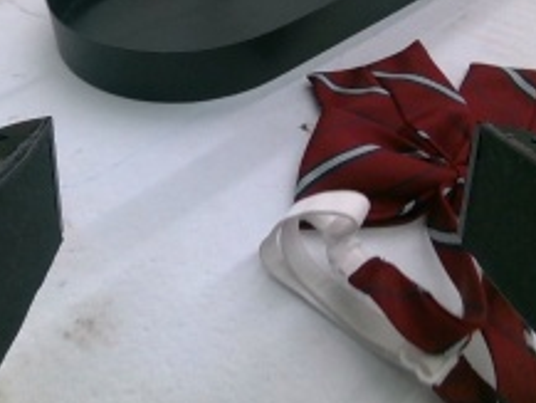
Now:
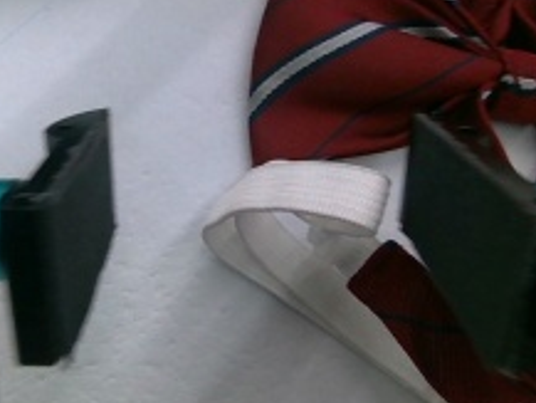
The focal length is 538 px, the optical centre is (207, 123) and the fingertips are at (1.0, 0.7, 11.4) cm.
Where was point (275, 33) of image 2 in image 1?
[315, 149]
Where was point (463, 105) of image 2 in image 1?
[433, 197]
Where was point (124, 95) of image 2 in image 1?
[218, 181]
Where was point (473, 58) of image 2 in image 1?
[438, 167]
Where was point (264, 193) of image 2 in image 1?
[298, 210]
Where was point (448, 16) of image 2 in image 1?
[424, 146]
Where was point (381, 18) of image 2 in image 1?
[381, 144]
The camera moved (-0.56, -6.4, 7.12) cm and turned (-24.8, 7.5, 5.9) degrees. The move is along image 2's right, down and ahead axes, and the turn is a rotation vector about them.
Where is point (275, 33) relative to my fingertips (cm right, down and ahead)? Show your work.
Same point in image 1: (315, 149)
Lens distortion: small
With the camera's turn undone = (315, 149) rotated by (24.8, -7.5, -5.9) degrees = (237, -102)
Parallax in y = -102 - 33 = -135 px
Pixels from centre = -102 - 123 = -225 px
Depth = (focal length * move down - pixels from centre * move ahead) / parallax = (538 * (-6.4) - (-225) * 7.12) / (-135) = (-3443.2 - (-1602)) / (-135) = -1841.2 / (-135) = 13.6 cm
Right of the camera = (x - centre x) * depth / focal length = (275 - 207) * 13.6 / 538 = 1.7 cm
Down from the camera = (y - centre y) * depth / focal length = (33 - 123) * 13.6 / 538 = -2.3 cm
Offset = (right, down, depth) - fingertips = (1.7, -2.3, 13.6) - (1.0, 0.7, 11.4) = (0.7, -3.0, 2.2) cm
Between the fingers? no
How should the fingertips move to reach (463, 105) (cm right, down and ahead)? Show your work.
Same point in image 1: (433, 197)
Lens distortion: small
With the camera's turn undone = (433, 197) rotated by (24.8, -7.5, -5.9) degrees = (355, -60)
Parallax in y = -60 - 105 = -165 px
Pixels from centre = -60 - 123 = -183 px
Depth = (focal length * move down - pixels from centre * move ahead) / parallax = (538 * (-6.4) - (-183) * 7.12) / (-165) = (-3443.2 - (-1302.96)) / (-165) = -2140.24 / (-165) = 13.0 cm
Right of the camera = (x - centre x) * depth / focal length = (463 - 207) * 13.0 / 538 = 6.2 cm
Down from the camera = (y - centre y) * depth / focal length = (105 - 123) * 13.0 / 538 = -0.4 cm
Offset = (right, down, depth) - fingertips = (6.2, -0.4, 13.0) - (1.0, 0.7, 11.4) = (5.2, -1.1, 1.6) cm
Between the fingers? no
